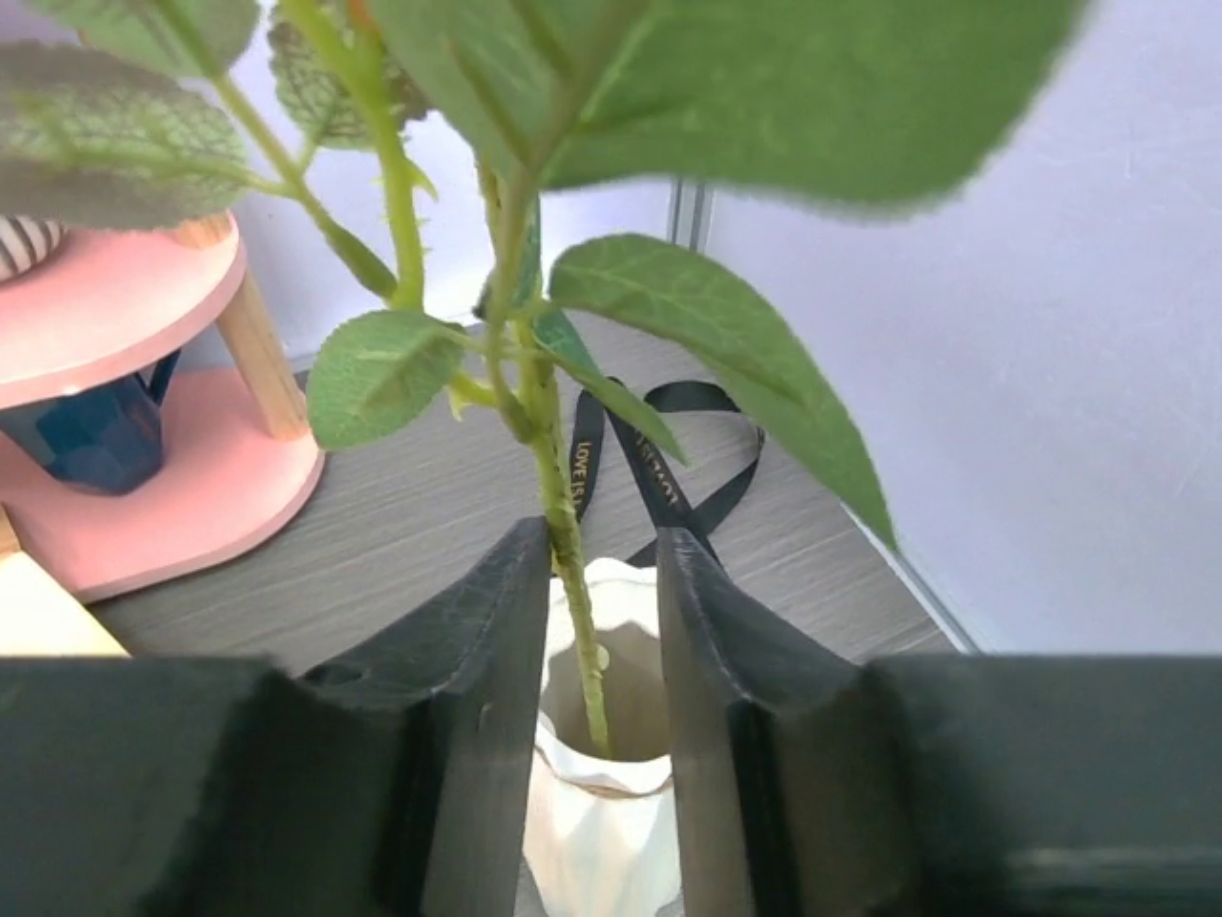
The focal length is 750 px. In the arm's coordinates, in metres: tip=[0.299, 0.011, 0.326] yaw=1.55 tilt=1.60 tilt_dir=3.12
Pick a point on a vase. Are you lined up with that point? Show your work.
Vase: pixel (600, 845)
Spot straight below the gripper: (615, 893)
Offset right in the picture ≈ -0.003 m
Offset up in the picture ≈ -0.024 m (as if seen from straight overhead; perspective puts the point's pixel above the landing spot)
Picture right, in the arm's axes = (cos(yaw), sin(yaw)) = (cos(1.55), sin(1.55)) = (0.021, 1.000)
Picture up, in the arm's axes = (-sin(yaw), cos(yaw)) = (-1.000, 0.021)
Move = offset right × picture right + offset up × picture up = -0.003 × (0.021, 1.000) + (-0.024) × (-1.000, 0.021) = (0.024, -0.004) m
Goal = tip + move = (0.299, 0.011) + (0.024, -0.004) = (0.323, 0.007) m
Distance to move = √(0.024² + (-0.004)²) = 0.024 m
Lined up (within 0.02 m)? 0.024 ≥ 0.02, so no
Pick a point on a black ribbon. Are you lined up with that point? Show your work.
Black ribbon: pixel (659, 488)
Spot straight below the gripper: (615, 893)
Offset right in the picture ≈ 0.033 m
Offset up in the picture ≈ 0.260 m
Picture right, in the arm's axes = (cos(yaw), sin(yaw)) = (cos(1.55), sin(1.55)) = (0.021, 1.000)
Picture up, in the arm's axes = (-sin(yaw), cos(yaw)) = (-1.000, 0.021)
Move = offset right × picture right + offset up × picture up = 0.033 × (0.021, 1.000) + 0.260 × (-1.000, 0.021) = (-0.259, 0.038) m
Goal = tip + move = (0.299, 0.011) + (-0.259, 0.038) = (0.040, 0.049) m
Distance to move = √((-0.259)² + 0.038²) = 0.262 m
Lined up (within 0.02 m)? 0.262 ≥ 0.02, so no
